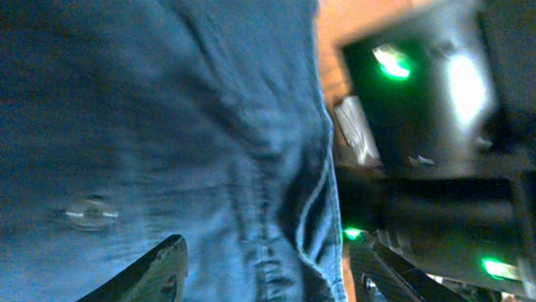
Q: Work out how far left or right the blue cloth @ (164, 120) is from the claw. A rough figure will do. Spell it out.
A: left nine centimetres
Q: 7 centimetres forward along the gripper axis — would that still leave it short of the blue cloth @ (164, 120)?
A: yes
